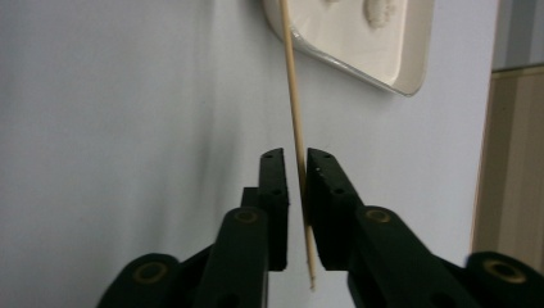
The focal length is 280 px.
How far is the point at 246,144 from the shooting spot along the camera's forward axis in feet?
0.440

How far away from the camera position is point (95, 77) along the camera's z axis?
0.306 feet

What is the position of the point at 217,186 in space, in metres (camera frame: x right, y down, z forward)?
(-0.024, 0.015, 0.125)

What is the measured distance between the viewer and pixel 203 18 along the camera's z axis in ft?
0.383

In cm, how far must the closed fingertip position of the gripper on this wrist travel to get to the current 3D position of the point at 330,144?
6.8

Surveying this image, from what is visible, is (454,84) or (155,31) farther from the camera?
(454,84)

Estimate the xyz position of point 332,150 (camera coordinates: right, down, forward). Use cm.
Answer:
(3.9, -0.2, 17.5)

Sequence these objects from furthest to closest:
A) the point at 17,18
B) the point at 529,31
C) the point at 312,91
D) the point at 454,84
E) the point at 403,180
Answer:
the point at 529,31 > the point at 454,84 > the point at 403,180 > the point at 312,91 > the point at 17,18

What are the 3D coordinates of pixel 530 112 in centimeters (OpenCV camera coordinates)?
(100.5, -16.0, 107.5)

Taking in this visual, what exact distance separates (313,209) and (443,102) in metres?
0.260

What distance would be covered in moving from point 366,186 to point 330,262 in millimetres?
133

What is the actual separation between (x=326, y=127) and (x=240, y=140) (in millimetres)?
63

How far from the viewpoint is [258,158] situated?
139 mm

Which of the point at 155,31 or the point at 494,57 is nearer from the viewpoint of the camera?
the point at 155,31

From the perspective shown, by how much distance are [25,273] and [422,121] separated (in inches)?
11.01

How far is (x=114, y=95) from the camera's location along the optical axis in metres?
0.097

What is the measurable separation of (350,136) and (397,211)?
9.3cm

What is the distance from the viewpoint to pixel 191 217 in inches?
4.65

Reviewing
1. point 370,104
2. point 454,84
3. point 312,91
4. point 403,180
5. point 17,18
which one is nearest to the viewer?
point 17,18

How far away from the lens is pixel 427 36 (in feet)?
0.680

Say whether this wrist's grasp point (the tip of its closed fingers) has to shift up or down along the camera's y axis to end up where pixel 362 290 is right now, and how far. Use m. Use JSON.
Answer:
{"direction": "down", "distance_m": 0.026}

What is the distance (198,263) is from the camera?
6.2 cm

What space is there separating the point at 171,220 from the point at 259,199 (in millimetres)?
55

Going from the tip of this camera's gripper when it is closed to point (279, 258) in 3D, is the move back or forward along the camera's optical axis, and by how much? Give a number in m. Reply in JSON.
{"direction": "back", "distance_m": 0.036}

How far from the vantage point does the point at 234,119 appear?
129 mm

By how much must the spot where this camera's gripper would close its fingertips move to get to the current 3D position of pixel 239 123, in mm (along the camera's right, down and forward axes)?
(-24, -20, 18)
